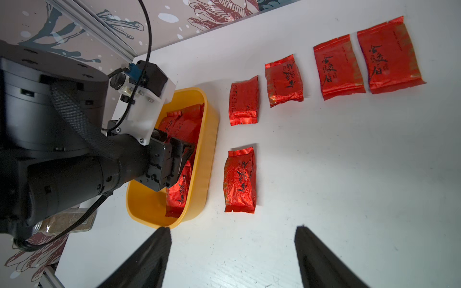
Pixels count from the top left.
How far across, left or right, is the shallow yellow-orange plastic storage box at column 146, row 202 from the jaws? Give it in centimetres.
Left by 17.6 cm
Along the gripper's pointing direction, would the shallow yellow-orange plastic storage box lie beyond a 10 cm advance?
Yes
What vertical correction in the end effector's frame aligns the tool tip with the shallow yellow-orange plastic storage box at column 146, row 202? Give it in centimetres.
Down by 16.4 cm
